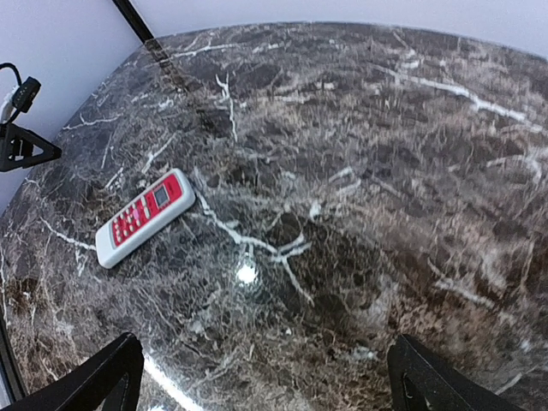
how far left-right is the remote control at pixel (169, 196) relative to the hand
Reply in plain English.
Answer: I'd say 9.9 centimeters to the left.
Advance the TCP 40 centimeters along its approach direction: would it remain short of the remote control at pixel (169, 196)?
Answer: No
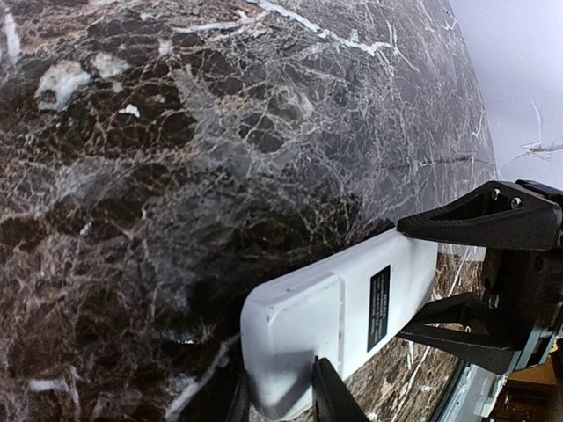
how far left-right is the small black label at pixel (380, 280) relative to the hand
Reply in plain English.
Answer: I'd say 4.1 centimeters to the right.
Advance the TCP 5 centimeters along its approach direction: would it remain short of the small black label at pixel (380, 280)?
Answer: No
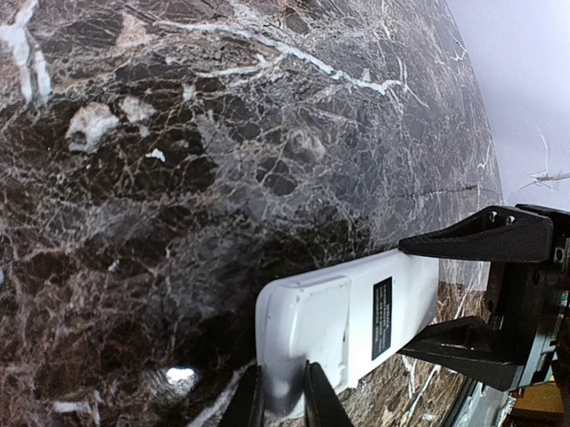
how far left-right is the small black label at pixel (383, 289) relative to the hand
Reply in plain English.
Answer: I'd say 4.4 centimeters to the right.
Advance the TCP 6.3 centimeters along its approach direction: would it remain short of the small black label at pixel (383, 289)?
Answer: No
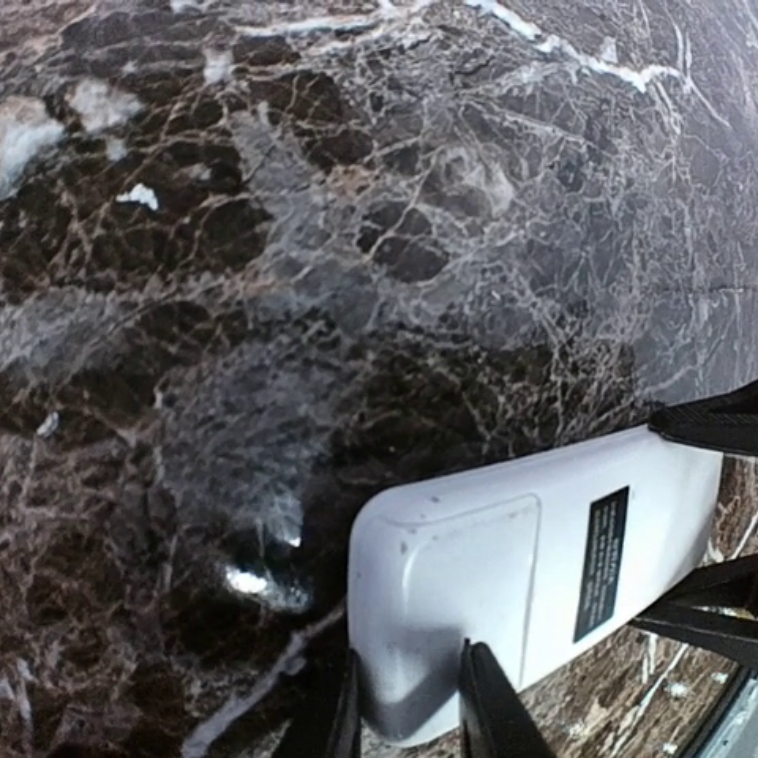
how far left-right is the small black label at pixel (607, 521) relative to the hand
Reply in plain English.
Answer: I'd say 4.7 centimeters to the right.
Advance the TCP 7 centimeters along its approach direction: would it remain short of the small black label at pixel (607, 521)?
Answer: No
